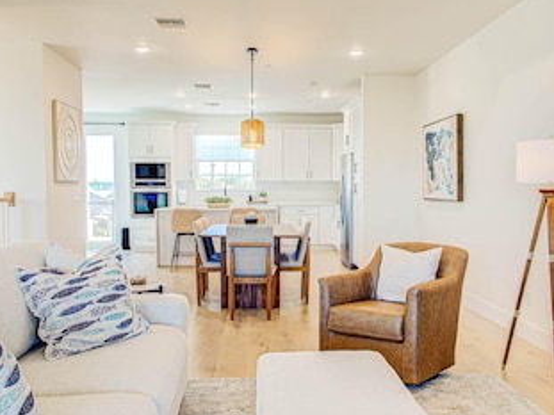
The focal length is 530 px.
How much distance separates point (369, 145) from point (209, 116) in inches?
182

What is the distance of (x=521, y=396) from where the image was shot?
2.92 m

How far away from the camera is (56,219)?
566 centimetres

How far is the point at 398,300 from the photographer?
334cm

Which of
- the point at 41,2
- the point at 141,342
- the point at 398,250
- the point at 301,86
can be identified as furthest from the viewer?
the point at 301,86

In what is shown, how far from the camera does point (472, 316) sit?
4.79 meters

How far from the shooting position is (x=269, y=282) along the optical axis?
4766 millimetres

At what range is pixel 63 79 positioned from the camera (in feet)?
19.8

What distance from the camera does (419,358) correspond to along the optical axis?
9.78 feet

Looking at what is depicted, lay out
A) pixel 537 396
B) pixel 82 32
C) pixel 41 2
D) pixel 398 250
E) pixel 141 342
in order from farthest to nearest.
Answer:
pixel 82 32 → pixel 41 2 → pixel 398 250 → pixel 537 396 → pixel 141 342

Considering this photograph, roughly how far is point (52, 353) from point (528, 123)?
3.50m

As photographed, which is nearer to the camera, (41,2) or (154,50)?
(41,2)

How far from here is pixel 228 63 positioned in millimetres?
6188

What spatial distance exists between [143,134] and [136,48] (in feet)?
14.7

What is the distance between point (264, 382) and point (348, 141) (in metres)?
6.21

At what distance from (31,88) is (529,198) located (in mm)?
4697

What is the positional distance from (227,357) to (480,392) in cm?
167

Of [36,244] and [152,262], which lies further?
[152,262]

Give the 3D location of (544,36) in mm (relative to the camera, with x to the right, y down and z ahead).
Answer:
(1897, -1209, 3715)

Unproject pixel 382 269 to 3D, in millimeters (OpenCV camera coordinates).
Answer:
(700, 413, 3484)

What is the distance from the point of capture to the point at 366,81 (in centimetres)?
677

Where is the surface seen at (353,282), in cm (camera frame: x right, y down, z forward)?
(50, 48, 339)

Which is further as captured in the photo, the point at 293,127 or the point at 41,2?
the point at 293,127
